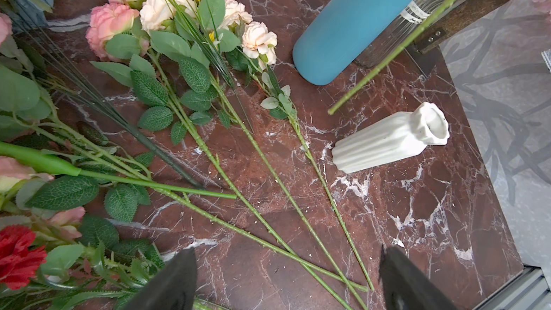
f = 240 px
**If this photo were rotated 90 degrees clockwise, would the white ribbed vase located at (391, 139) end up nearer the bottom or top?**
Bottom

**Which side edge of the frame is the white ribbed vase located at (391, 139) closest to: left or right?**
Right

**If objects were handed over in order from the top of the image to the bottom, which of the blue vase located at (351, 17) or the white ribbed vase located at (391, 139) would be handed over first?**
The blue vase

